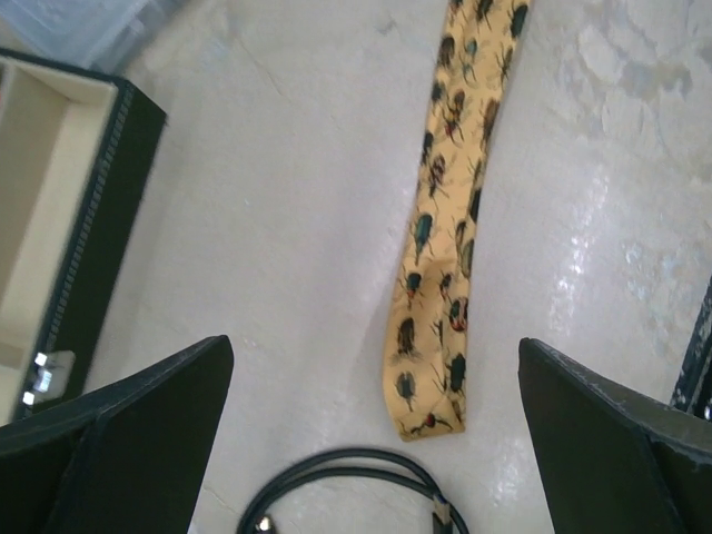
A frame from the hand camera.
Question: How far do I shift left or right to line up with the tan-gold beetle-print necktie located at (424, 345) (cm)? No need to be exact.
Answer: right by 2 centimeters

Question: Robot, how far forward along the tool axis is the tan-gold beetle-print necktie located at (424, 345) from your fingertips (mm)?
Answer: 61 millimeters

